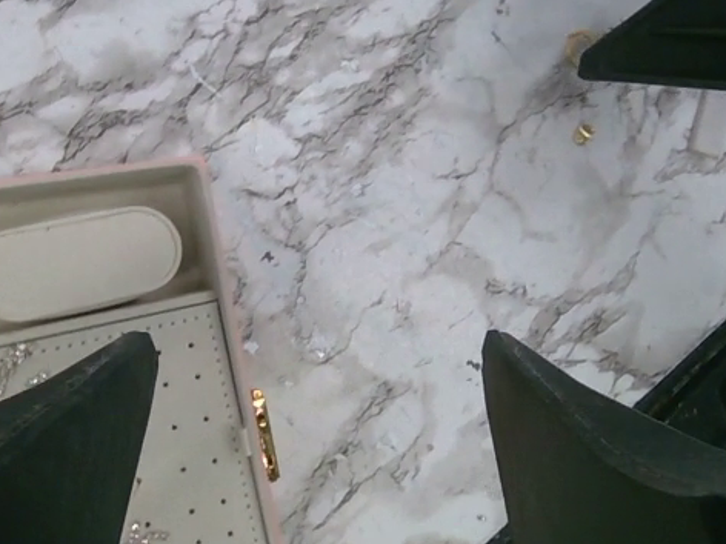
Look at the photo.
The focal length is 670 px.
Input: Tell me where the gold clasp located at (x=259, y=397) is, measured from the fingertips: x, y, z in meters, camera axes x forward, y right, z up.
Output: 0.117, -0.029, -0.035
